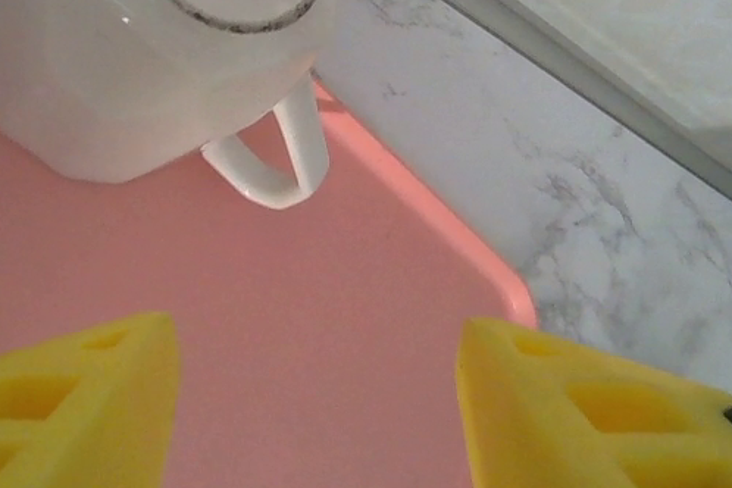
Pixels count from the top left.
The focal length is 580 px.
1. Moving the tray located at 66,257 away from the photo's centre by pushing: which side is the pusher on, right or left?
Right.
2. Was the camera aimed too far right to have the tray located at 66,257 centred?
Yes.
